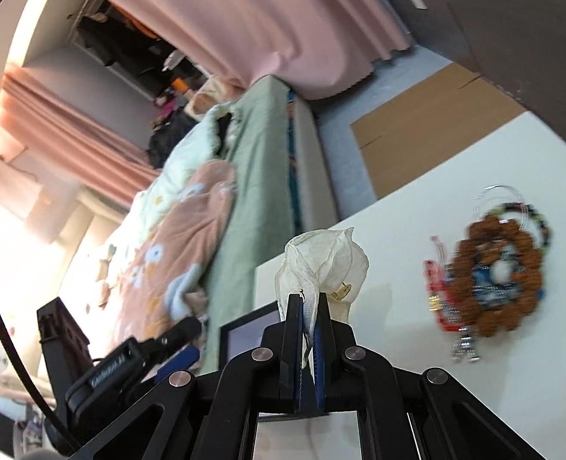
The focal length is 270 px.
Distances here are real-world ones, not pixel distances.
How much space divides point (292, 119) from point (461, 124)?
0.675 m

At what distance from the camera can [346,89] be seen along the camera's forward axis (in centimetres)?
132.3

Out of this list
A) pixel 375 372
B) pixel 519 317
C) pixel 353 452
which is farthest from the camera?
pixel 353 452

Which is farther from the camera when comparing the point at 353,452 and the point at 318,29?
the point at 318,29

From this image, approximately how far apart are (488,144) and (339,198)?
81.9 cm

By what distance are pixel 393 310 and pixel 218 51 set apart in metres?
1.475

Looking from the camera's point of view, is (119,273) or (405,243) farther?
(119,273)

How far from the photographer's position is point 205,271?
0.530 m

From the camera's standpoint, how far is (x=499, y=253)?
0.149m

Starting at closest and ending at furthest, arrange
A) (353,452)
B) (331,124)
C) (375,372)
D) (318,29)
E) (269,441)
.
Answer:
(375,372)
(353,452)
(269,441)
(318,29)
(331,124)

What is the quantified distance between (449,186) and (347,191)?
0.790 metres

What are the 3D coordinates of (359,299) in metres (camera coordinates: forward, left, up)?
(0.248, -0.075, -0.069)

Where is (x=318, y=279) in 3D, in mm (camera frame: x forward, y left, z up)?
(115, -16, -22)

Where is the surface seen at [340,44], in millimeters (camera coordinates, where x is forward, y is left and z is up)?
(1106, -273, 961)

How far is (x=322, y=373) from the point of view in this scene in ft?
0.226

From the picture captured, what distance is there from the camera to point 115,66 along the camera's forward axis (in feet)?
6.141

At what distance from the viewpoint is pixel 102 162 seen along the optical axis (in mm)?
1705

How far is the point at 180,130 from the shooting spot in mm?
1671

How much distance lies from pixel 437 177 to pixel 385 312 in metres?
0.151

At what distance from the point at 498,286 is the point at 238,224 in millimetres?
464

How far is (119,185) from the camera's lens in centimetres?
191.9

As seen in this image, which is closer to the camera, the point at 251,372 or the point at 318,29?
the point at 251,372

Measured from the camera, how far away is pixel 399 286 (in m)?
0.223
